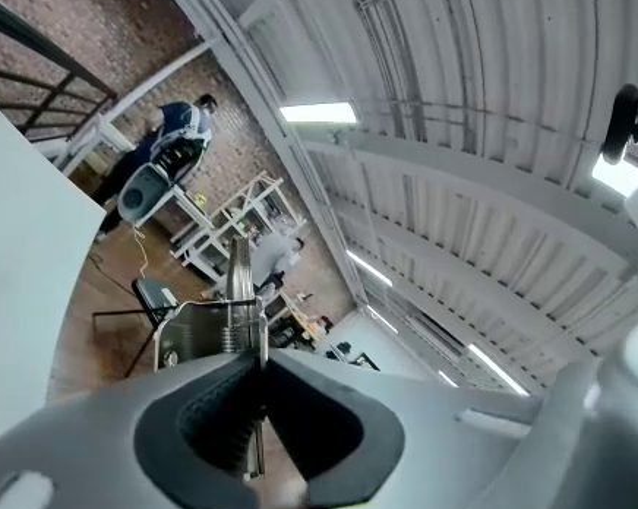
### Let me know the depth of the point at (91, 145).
Approximately 1.01 m.

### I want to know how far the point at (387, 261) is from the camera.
Close to 5.25 m.

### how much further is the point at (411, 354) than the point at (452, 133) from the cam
Close to 3.61 m.

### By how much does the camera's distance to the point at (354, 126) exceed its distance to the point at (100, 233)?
1.35 m, approximately.

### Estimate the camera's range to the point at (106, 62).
The depth is 1.31 m.

